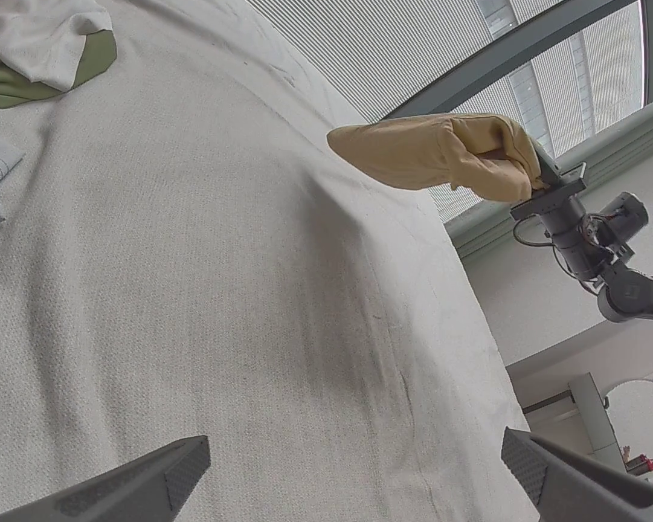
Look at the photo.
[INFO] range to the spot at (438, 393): 416 millimetres
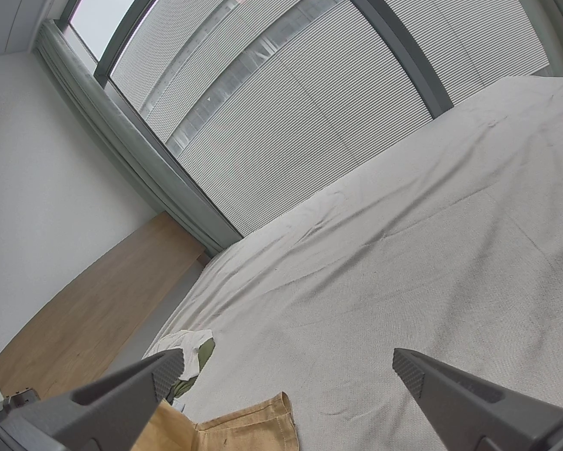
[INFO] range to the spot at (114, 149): 1246 millimetres
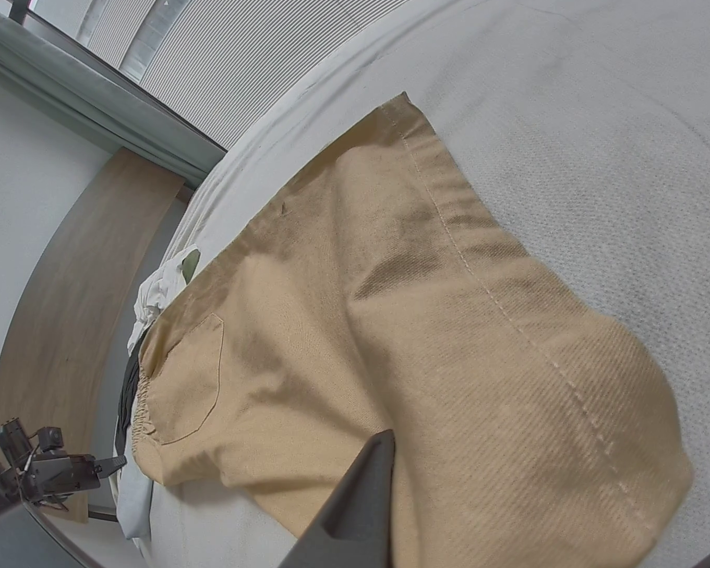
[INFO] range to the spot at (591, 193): 82 millimetres
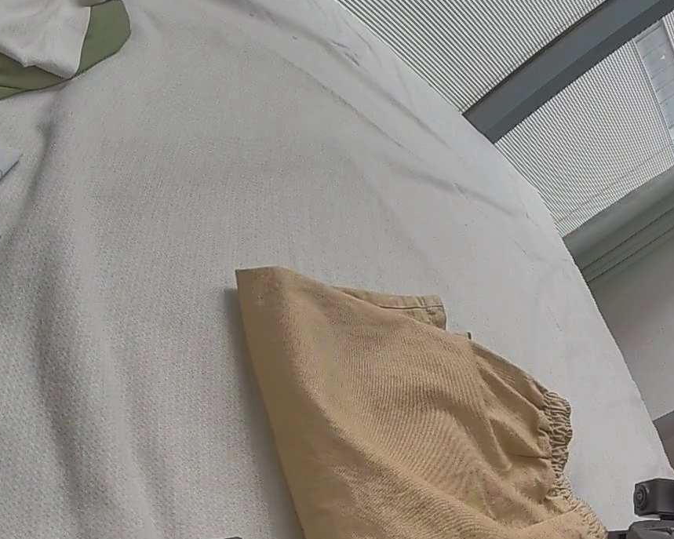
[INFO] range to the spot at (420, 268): 380 millimetres
